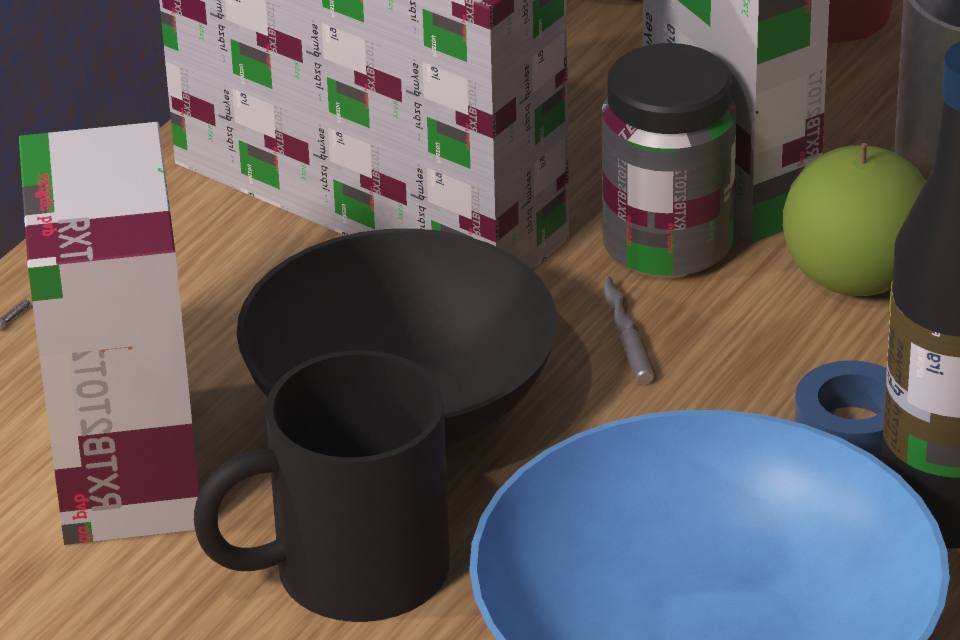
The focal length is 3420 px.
In this picture, how far from the camera is the bolt located at (x=13, y=313) (metres)? Use a full sentence.
The distance from the camera to the bolt located at (x=13, y=313) is 1.61 m.
how far is the point at (x=715, y=422) from the bolt located at (x=13, y=313) in real life
(in metres) Use a full sentence.
A string stretched from the bolt located at (x=13, y=313) to the point at (x=715, y=422) would measure 0.35 m.
Let me know the depth of the jar located at (x=668, y=160). (in metres) Use a full sentence.
The photo places the jar located at (x=668, y=160) at a depth of 1.58 m.
Ranking the point at (x=831, y=598) and the point at (x=219, y=111) by distance from the camera, which comes out farther? Use a full sentence.
When the point at (x=831, y=598) and the point at (x=219, y=111) are compared by camera distance, the farther is the point at (x=219, y=111).
If I'm looking through this camera, how far away is the point at (x=635, y=242) (metres)? Use a full sentence.
In this image, the depth of the point at (x=635, y=242) is roughly 1.61 m.
Determine whether the box located at (x=109, y=331) is located at a distance greater than 1.1 m from the camera. True or false?
True.
